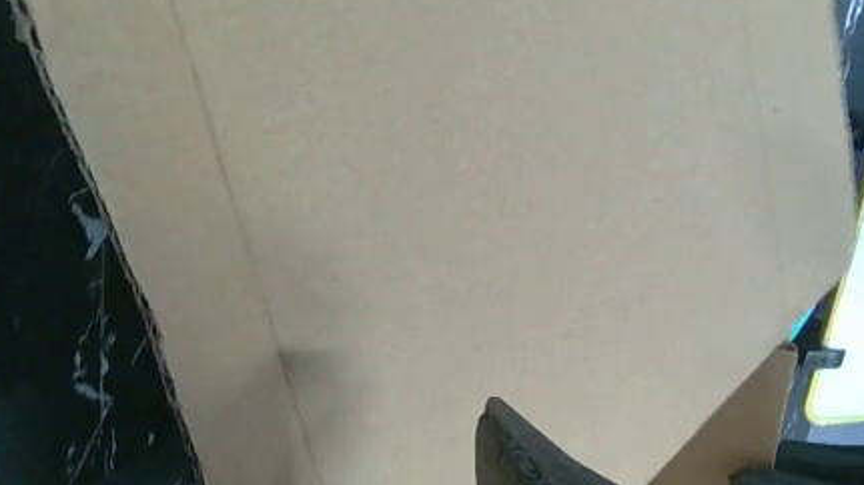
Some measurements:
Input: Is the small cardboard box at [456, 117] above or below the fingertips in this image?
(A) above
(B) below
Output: A
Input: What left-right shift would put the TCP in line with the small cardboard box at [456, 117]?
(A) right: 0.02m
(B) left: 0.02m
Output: A
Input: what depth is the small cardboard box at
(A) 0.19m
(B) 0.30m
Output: A
